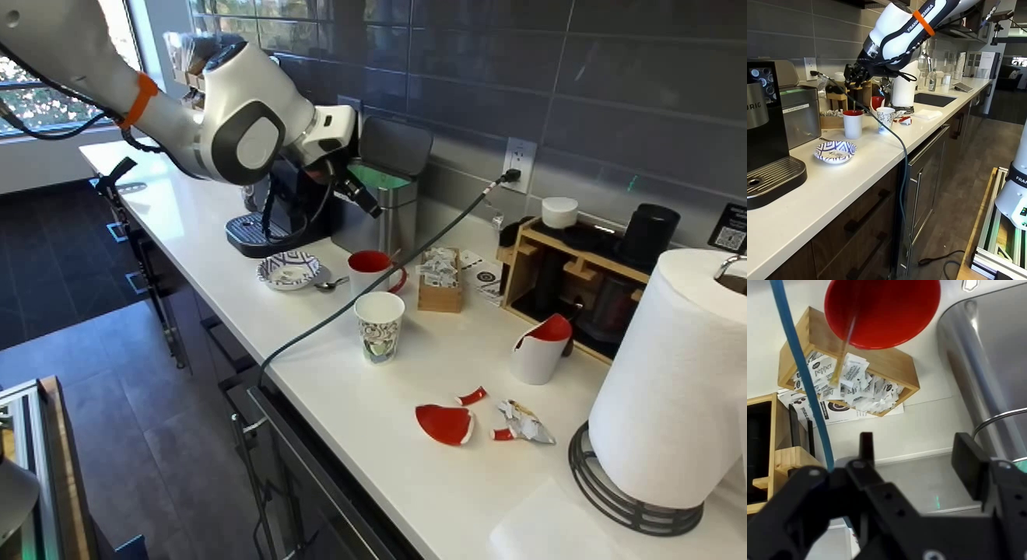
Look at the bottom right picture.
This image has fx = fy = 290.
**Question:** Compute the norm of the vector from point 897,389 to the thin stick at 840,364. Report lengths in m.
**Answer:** 0.11 m.

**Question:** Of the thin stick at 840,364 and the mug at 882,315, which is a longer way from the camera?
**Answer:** The thin stick.

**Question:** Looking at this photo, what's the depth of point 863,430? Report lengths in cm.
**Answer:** 56 cm.

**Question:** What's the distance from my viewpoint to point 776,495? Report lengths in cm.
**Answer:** 10 cm.

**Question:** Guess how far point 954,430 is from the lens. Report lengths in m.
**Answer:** 0.54 m.

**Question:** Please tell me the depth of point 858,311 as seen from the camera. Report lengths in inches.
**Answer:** 10 in.

